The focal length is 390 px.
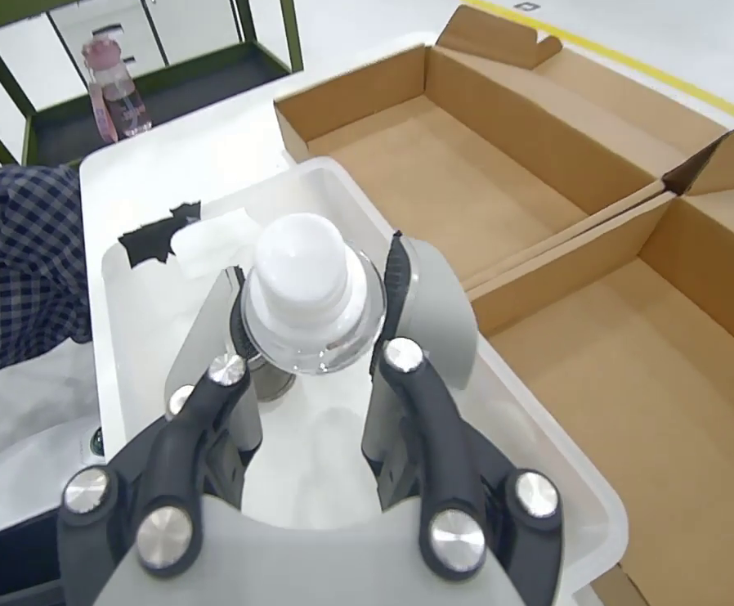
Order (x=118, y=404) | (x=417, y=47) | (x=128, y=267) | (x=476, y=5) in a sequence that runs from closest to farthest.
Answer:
1. (x=118, y=404)
2. (x=128, y=267)
3. (x=417, y=47)
4. (x=476, y=5)

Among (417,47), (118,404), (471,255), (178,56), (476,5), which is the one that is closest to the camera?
(118,404)

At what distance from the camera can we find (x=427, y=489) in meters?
0.068

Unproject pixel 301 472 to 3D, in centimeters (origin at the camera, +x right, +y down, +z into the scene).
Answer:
(-4.8, 11.8, 27.7)

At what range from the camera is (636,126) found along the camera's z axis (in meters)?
0.484

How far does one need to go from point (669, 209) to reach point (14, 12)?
0.929 meters

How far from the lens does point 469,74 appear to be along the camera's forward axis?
0.431 metres

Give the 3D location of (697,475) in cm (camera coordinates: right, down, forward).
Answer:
(21.0, 11.0, 26.1)

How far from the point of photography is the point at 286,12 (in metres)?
0.747

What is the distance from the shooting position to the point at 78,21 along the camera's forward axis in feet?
4.722

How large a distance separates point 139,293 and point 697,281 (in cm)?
44.3

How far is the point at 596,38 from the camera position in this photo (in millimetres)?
1914

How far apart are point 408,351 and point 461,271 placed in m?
0.273

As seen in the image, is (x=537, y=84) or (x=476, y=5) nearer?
(x=537, y=84)

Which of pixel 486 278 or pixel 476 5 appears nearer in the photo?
pixel 486 278

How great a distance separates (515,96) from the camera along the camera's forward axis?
39.2 cm

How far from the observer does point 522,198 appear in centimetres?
39.8

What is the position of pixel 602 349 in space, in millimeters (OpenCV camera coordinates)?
(176, 35, 309)

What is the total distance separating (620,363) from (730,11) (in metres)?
3.179

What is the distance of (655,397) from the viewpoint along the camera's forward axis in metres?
0.289

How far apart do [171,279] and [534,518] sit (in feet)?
1.030

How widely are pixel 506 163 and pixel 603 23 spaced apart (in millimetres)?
2387

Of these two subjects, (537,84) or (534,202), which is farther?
(537,84)
